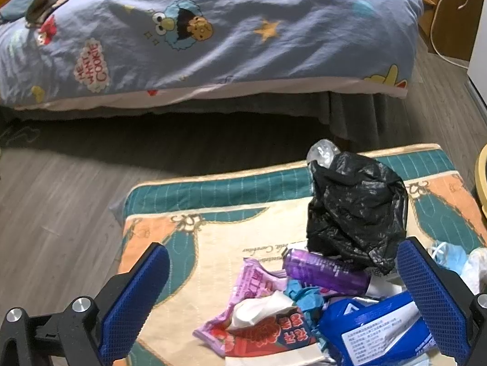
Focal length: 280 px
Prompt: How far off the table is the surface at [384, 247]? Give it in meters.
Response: 0.066 m

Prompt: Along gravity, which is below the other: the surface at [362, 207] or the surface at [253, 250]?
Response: the surface at [253, 250]

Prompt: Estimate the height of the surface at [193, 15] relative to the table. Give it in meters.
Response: 0.165 m

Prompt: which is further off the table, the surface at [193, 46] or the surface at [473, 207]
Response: the surface at [193, 46]

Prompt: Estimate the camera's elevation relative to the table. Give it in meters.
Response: 0.311 m

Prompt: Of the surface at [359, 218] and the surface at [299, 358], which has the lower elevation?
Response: the surface at [299, 358]

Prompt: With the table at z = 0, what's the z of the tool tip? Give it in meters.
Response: 0.193 m

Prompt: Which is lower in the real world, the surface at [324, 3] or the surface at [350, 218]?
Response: the surface at [350, 218]

